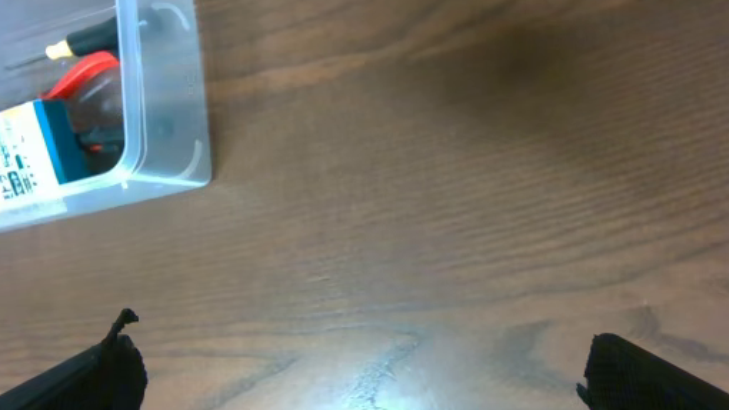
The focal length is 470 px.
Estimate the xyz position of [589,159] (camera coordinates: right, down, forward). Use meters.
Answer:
(0.135, -0.027, 0.278)

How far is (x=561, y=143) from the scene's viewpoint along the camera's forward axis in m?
0.283

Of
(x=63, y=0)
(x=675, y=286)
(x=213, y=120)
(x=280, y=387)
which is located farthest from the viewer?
(x=63, y=0)

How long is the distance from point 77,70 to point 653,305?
425mm

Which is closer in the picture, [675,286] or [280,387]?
[675,286]

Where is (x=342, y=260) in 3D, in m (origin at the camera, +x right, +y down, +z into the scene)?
(-0.015, 0.037, 0.305)

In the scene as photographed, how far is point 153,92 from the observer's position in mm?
259

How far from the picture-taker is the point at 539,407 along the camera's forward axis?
0.270 metres

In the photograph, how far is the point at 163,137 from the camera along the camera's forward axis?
0.268 m

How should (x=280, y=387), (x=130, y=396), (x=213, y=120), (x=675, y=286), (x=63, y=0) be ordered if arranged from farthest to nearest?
(x=63, y=0) → (x=213, y=120) → (x=280, y=387) → (x=675, y=286) → (x=130, y=396)

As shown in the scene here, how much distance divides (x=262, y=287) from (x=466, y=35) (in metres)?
0.216

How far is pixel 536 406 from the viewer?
0.270m

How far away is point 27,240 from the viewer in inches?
14.23

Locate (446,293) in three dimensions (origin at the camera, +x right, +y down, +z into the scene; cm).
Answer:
(5.1, 5.5, 28.8)

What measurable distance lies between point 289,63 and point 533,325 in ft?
0.776

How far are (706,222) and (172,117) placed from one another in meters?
0.317

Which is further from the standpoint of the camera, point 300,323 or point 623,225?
point 300,323

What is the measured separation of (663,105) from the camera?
0.272 meters

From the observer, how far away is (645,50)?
0.910 ft

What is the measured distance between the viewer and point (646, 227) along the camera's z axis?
267 mm

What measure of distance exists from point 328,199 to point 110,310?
185 millimetres

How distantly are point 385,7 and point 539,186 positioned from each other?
158 millimetres

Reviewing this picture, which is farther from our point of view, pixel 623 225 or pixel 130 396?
pixel 623 225
